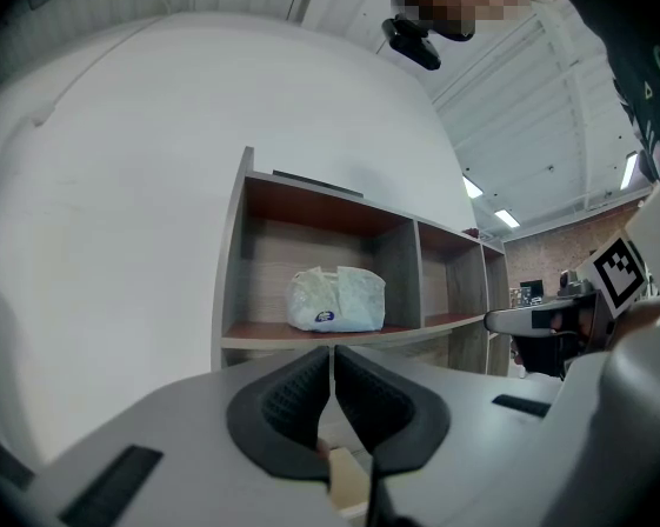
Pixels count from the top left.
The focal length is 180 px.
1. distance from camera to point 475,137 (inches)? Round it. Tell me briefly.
Maybe 56 inches.
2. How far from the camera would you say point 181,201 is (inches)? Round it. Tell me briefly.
The camera is 11 inches from point 181,201.
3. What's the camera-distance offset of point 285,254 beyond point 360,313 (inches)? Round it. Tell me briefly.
Around 4 inches deeper.
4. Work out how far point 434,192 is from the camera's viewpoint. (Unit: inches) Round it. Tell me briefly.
Estimated at 24 inches.
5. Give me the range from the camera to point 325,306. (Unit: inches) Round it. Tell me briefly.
It's about 10 inches away.
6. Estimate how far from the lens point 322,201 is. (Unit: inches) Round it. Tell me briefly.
Roughly 11 inches from the viewpoint.
